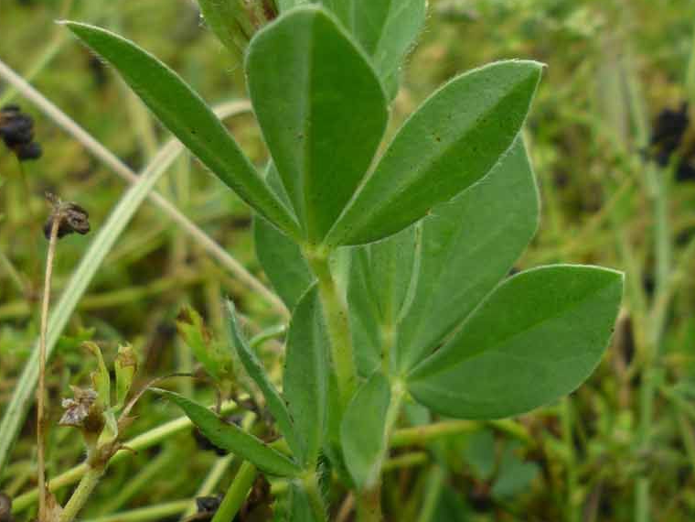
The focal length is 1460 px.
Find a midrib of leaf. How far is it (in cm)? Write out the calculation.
Pixel: (497, 336)
Opposite edges: (410, 370), (604, 285)
Apparent size = √((604 - 410)² + (370 - 285)²) = 212 px
Actual size ≈ 2.0 cm
Distance from the camera = focal length × actual size / apparent size = 1460 × 2.0 / 212 = 13.8 cm
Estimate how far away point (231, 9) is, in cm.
11.9
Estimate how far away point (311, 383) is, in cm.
12.1
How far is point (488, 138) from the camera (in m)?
0.117
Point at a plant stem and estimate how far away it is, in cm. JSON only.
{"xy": [41, 375], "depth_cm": 13.6}
